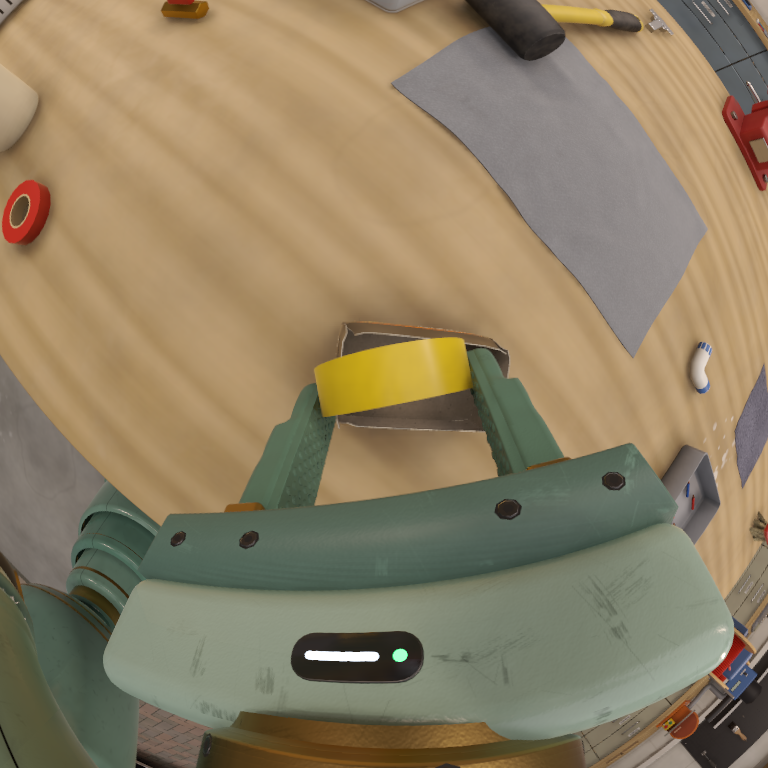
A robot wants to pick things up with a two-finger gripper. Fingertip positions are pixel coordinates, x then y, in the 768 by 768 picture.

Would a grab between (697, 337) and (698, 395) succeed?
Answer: Yes

